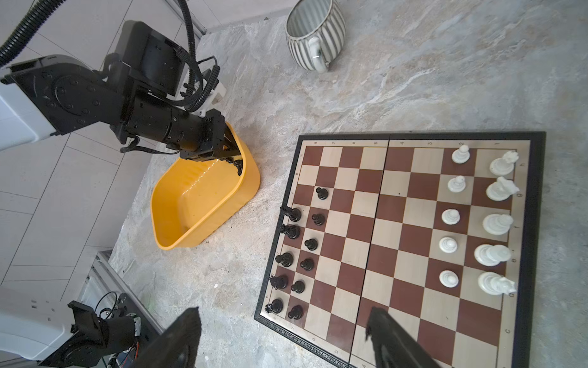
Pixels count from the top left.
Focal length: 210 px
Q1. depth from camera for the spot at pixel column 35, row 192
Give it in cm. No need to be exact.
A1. 49 cm.

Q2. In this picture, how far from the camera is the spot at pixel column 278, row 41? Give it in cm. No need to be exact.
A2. 51 cm.

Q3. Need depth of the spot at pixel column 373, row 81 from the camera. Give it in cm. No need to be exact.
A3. 37 cm.

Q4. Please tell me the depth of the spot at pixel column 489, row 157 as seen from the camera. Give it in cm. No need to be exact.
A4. 25 cm.

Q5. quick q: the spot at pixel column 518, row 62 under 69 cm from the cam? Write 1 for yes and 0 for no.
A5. 1

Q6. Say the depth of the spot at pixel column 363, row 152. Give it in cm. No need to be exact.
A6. 32 cm.

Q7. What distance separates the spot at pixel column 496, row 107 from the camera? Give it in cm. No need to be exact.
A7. 28 cm.

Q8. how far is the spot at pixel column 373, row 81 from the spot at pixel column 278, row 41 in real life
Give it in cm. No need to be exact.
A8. 27 cm.

